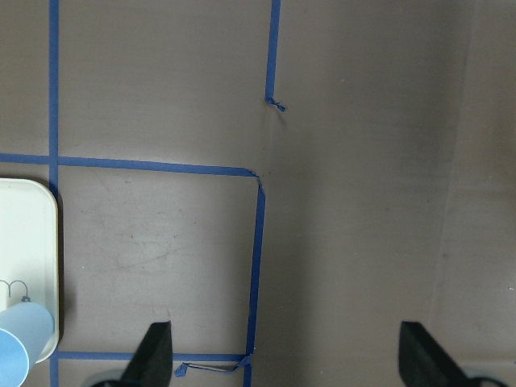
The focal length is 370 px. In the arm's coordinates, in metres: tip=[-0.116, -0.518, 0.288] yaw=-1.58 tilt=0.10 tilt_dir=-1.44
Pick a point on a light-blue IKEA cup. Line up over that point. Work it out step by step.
Light-blue IKEA cup: pixel (26, 322)
Going straight down, the gripper lands at: (247, 218)
Error right in the image ≈ -0.242 m
Error up in the image ≈ -0.096 m
Image right, in the arm's axes = (cos(yaw), sin(yaw)) = (cos(-1.58), sin(-1.58)) = (-0.009, -1.000)
Image up, in the arm's axes = (-sin(yaw), cos(yaw)) = (1.000, -0.009)
Move = error right * image right + error up * image up = -0.242 * (-0.009, -1.000) + (-0.096) * (1.000, -0.009) = (-0.094, 0.243) m
Target = tip + move = (-0.116, -0.518) + (-0.094, 0.243) = (-0.210, -0.275) m
Length of the move = sqrt((-0.094)^2 + 0.243^2) = 0.261 m
Lined up before the move (within 0.02 m)? 0.261 >= 0.02, so no
